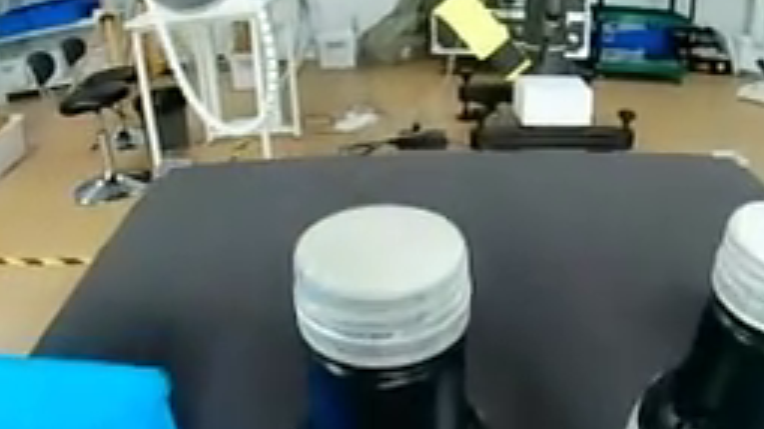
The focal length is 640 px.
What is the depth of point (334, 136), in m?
2.937
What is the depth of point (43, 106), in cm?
366.7
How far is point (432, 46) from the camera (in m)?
3.853
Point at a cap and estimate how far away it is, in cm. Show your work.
Position in the image: (382, 271)
Opposite edges: (295, 286), (468, 286)
Size in pixels = 468 - 295 = 173 px
Physical size ~ 3.7 cm
Distance = focal length * physical size / size in pixels = 640 * 3.7 / 173 = 13.7 cm
